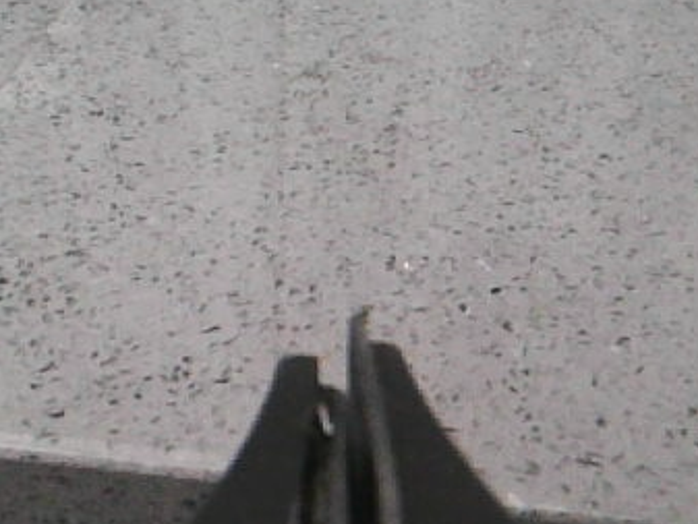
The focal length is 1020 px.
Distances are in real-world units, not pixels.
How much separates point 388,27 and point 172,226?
12.3 centimetres

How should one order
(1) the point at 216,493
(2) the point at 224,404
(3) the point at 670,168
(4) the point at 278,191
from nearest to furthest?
(1) the point at 216,493, (2) the point at 224,404, (4) the point at 278,191, (3) the point at 670,168

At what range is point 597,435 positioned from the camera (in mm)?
196

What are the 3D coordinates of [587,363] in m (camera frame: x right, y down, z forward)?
(0.048, 0.020, 0.210)

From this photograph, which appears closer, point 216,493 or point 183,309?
point 216,493

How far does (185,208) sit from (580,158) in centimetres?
10.5

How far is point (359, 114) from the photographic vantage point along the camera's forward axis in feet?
0.919

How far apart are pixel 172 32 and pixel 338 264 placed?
4.81 inches

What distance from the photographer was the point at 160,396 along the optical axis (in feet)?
0.641

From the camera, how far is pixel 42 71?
11.31 inches

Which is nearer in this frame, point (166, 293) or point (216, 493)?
point (216, 493)

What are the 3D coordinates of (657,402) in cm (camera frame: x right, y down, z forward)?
(5.9, 2.7, 20.3)

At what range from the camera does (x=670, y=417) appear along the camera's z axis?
200 millimetres

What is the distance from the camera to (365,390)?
0.103 m

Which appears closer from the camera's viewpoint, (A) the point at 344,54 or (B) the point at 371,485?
(B) the point at 371,485

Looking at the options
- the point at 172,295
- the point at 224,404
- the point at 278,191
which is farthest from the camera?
the point at 278,191

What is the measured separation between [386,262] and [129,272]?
5.7 cm

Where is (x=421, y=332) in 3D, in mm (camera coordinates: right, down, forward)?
(15, 14, 214)

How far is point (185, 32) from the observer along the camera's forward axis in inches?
12.30

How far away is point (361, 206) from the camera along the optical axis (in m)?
0.247

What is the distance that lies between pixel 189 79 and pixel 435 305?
0.112 meters

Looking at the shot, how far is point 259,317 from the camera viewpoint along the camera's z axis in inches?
8.42

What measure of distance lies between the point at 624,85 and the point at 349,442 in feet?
0.758
